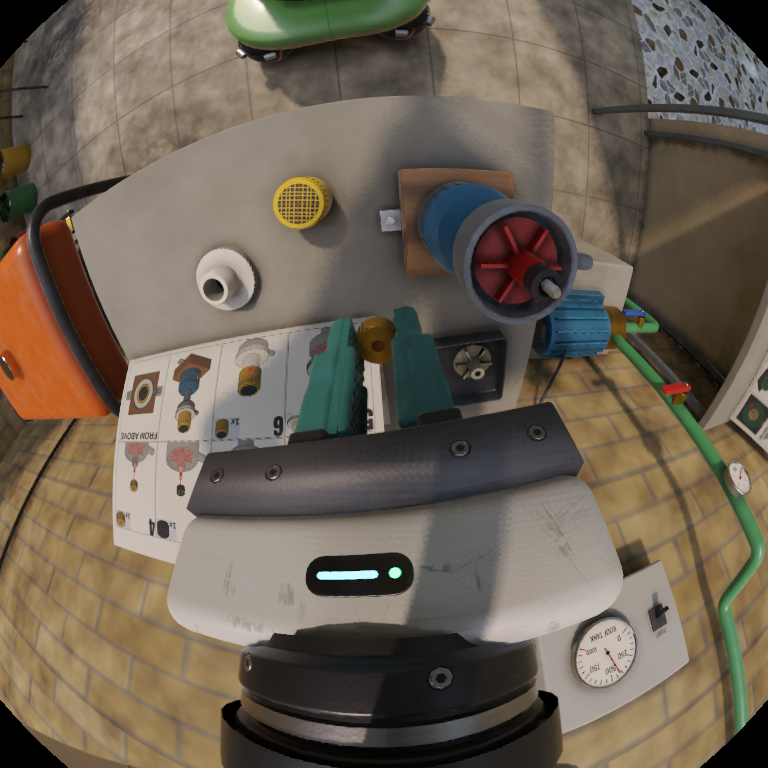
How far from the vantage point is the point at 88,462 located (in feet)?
1.884

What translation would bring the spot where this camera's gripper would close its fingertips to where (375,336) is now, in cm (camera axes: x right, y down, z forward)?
(-0.1, 0.2, -1.1)

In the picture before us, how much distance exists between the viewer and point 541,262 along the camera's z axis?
12.5 centimetres

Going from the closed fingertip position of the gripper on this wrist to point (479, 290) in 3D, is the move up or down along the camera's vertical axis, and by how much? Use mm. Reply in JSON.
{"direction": "up", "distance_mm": 32}

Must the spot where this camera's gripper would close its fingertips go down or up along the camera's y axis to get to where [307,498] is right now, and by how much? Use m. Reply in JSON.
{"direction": "down", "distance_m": 0.049}

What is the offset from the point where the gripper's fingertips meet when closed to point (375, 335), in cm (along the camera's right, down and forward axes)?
(-0.1, 0.2, -1.2)

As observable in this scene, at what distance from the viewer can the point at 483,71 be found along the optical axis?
0.554m

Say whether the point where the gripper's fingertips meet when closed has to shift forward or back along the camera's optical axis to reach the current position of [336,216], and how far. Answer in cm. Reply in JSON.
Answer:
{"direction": "forward", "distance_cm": 12.9}

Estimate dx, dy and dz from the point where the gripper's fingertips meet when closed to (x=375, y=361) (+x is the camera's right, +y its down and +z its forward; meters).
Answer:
(-0.001, 0.013, -0.002)

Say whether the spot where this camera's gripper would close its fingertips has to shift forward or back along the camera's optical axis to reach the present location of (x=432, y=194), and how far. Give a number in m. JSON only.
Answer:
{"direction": "forward", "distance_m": 0.071}

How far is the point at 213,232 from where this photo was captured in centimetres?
27.8

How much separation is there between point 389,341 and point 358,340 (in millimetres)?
15

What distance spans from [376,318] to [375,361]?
0.85 inches

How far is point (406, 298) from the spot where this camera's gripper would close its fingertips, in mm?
211

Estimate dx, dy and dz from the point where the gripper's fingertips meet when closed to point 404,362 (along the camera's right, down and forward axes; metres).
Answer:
(0.010, 0.017, -0.046)

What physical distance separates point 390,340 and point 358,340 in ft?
0.050

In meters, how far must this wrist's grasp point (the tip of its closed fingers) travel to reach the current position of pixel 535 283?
0.083

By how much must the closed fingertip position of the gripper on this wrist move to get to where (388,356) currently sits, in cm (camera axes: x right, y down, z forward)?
(0.5, 1.1, -0.4)

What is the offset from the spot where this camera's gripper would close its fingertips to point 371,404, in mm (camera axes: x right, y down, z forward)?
(-10, 46, 165)

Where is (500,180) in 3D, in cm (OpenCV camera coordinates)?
(11.0, -19.2, 22.2)
